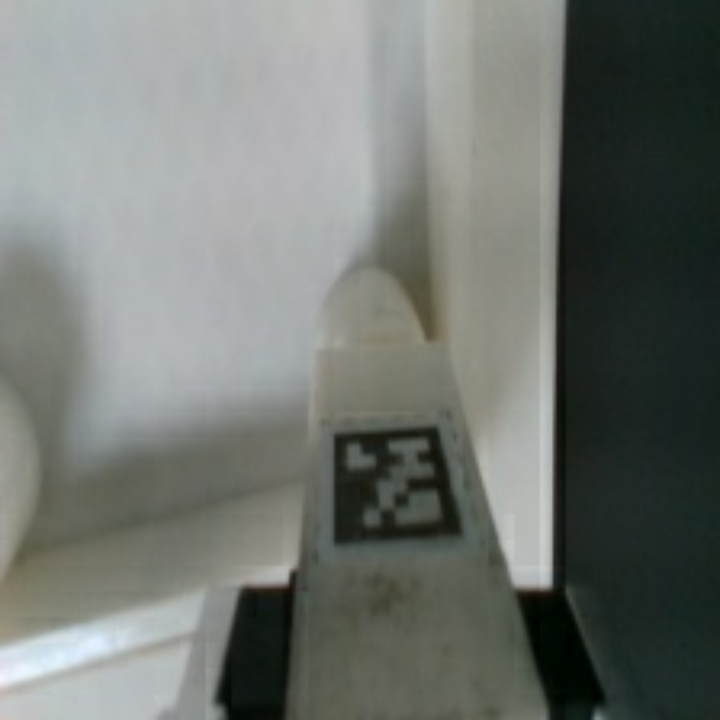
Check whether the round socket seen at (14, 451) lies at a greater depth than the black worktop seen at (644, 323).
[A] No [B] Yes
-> A
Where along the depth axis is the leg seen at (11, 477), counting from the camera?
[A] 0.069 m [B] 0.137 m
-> B
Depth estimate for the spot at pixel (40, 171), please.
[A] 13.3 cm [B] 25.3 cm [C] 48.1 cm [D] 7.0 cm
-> A
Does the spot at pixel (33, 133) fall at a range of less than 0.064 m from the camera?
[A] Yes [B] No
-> B
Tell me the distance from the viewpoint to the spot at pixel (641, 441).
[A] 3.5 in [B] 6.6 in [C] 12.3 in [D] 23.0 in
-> B
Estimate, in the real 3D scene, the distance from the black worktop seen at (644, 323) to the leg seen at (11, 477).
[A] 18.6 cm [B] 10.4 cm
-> A
